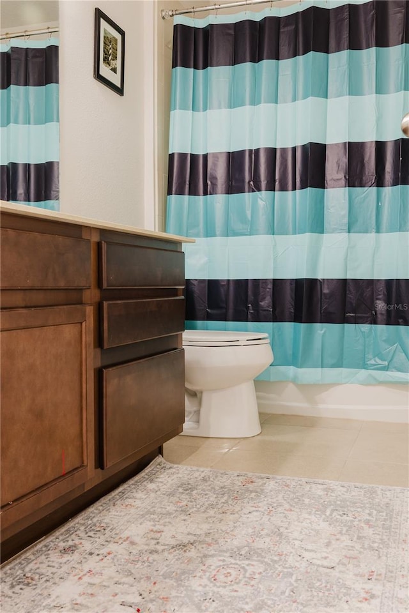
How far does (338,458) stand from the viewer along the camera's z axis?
215 centimetres

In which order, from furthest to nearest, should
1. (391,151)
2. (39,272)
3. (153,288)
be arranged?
(391,151) > (153,288) > (39,272)

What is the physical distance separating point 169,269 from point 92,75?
996 mm

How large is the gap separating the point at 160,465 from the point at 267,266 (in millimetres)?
1149

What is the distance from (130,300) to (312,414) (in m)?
1.51

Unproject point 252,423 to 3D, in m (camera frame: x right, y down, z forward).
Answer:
(0.20, 0.50, 2.45)

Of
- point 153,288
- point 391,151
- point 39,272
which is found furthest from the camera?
point 391,151

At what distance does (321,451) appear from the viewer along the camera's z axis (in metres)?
2.24

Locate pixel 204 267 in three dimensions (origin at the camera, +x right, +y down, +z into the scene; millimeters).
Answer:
(-2, -195, 2842)

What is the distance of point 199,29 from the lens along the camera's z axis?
9.32 ft

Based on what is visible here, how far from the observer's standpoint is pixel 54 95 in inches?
79.3

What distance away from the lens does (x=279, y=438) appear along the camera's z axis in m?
2.43

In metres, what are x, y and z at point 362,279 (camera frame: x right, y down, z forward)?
(0.73, -0.13, 2.64)

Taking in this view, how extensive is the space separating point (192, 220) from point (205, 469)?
1.32 m

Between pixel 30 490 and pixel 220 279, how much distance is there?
173cm

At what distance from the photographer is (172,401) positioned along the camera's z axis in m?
1.94

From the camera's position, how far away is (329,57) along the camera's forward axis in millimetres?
2641

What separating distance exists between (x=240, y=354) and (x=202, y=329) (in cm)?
55

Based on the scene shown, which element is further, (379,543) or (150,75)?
(150,75)

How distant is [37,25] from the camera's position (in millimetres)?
1910

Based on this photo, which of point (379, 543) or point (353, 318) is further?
point (353, 318)

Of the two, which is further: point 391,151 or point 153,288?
point 391,151

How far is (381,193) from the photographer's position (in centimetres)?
262
